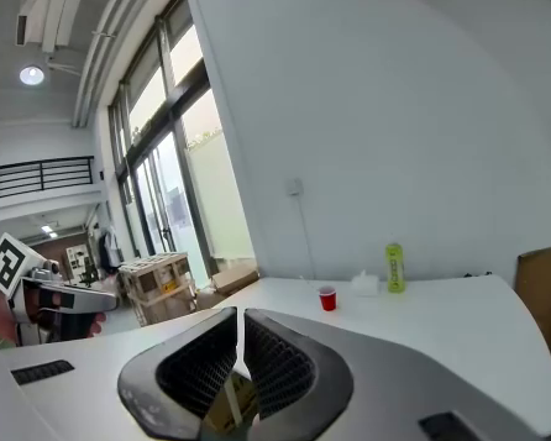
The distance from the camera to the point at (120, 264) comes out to 8.8 feet.
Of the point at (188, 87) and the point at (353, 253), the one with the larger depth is the point at (188, 87).
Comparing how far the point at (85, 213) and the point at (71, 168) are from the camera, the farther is the point at (85, 213).
